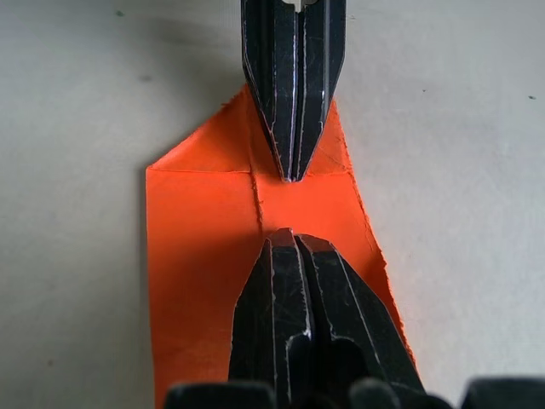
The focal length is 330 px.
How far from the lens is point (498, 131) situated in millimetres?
147

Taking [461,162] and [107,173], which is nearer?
[107,173]

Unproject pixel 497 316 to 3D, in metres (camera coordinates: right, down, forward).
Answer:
(0.075, 0.038, 0.110)

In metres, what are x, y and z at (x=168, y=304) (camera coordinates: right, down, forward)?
(-0.029, 0.028, 0.092)

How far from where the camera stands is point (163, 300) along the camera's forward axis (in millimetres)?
92

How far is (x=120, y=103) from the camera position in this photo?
0.383ft

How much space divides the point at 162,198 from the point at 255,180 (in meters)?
0.031

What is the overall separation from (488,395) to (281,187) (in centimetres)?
8.5

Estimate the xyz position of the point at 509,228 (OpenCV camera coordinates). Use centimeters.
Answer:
(9.0, 1.0, 12.6)

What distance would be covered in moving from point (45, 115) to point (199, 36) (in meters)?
0.066

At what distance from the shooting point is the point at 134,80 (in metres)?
0.122

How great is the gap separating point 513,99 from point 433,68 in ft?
0.137

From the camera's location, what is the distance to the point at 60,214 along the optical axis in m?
0.097

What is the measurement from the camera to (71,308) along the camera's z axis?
88 millimetres

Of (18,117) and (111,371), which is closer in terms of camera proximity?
(111,371)

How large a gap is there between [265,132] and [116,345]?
0.074 metres

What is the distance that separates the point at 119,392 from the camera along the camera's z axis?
82 mm

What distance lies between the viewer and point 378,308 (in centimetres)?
6.6

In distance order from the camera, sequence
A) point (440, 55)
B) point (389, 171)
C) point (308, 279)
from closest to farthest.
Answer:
point (308, 279) → point (389, 171) → point (440, 55)

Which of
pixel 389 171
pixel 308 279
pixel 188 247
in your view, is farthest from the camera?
pixel 389 171

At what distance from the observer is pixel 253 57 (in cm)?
10.0

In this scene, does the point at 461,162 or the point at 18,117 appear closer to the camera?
the point at 18,117

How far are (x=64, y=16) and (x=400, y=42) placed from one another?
0.146m
